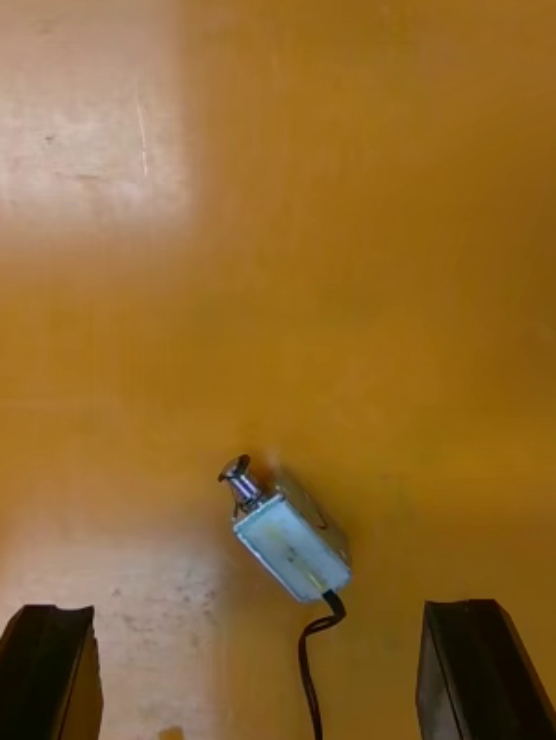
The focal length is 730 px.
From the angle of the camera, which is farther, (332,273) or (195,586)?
(195,586)

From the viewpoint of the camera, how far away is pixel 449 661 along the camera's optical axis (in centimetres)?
9.3

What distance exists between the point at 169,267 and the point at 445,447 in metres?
0.058

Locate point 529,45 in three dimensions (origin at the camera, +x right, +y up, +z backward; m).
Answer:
(0.040, 0.052, -0.111)

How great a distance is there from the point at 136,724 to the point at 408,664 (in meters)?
0.057

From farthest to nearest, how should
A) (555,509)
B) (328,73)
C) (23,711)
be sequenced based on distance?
(555,509) > (328,73) > (23,711)

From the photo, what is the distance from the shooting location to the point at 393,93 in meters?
0.114

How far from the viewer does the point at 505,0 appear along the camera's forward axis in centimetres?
10.9

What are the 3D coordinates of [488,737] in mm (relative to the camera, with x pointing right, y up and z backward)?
(23, -39, -83)

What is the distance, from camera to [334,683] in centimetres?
15.0

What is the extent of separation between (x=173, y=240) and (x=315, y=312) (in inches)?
1.09

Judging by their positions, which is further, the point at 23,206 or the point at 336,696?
the point at 336,696

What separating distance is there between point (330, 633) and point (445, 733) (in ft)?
0.179

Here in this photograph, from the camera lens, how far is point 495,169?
0.384 ft

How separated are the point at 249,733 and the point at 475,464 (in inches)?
2.85

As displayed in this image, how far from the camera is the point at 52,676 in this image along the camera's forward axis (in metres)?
0.091

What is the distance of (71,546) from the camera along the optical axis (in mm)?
144

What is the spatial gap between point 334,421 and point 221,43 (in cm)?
6.8

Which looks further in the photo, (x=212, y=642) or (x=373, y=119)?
(x=212, y=642)

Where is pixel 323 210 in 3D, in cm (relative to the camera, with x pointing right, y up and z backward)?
(0.8, 2.7, -12.1)

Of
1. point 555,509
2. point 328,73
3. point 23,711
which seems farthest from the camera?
point 555,509

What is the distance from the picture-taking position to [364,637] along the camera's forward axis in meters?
0.146

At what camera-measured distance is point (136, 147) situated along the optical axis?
4.71 inches
